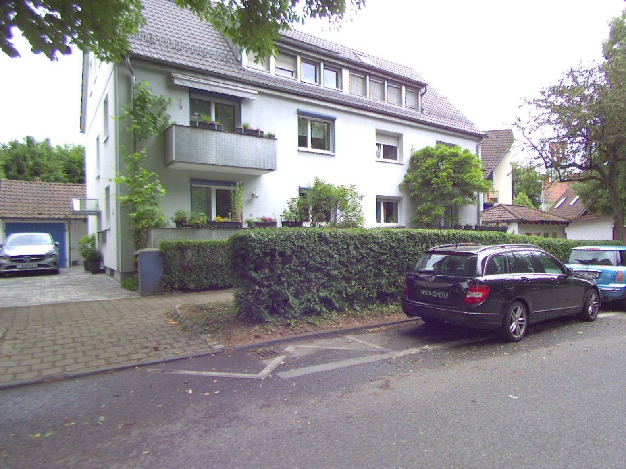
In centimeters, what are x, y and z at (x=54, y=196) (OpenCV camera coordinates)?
(-1295, -185, 2065)

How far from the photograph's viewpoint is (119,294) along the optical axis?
954 cm

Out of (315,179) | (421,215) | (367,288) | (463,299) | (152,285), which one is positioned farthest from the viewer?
(421,215)

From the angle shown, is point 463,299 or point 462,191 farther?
point 462,191

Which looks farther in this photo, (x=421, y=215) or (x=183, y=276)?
(x=421, y=215)

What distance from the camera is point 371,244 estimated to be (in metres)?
7.83

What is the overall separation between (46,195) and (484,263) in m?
21.6

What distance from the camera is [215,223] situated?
1167 cm

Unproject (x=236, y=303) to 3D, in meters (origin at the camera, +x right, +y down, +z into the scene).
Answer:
(-1.26, 1.09, 6.59)

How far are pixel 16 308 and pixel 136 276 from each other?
3373 millimetres

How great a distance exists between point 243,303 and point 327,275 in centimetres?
161

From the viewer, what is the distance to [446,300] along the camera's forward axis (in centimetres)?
594

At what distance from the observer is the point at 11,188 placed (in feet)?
66.2

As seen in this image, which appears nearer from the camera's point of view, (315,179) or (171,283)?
(171,283)

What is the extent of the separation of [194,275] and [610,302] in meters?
10.3

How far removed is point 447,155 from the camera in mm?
17588

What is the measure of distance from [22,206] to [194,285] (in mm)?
13678

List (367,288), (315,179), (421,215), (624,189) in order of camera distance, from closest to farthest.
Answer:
1. (367,288)
2. (315,179)
3. (421,215)
4. (624,189)

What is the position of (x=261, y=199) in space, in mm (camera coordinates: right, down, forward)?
(-1858, -1228, 14633)

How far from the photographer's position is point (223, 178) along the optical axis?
45.2 ft

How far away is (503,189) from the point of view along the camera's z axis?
36.9 m

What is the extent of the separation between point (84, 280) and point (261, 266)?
336 inches

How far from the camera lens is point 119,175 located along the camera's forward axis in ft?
36.5
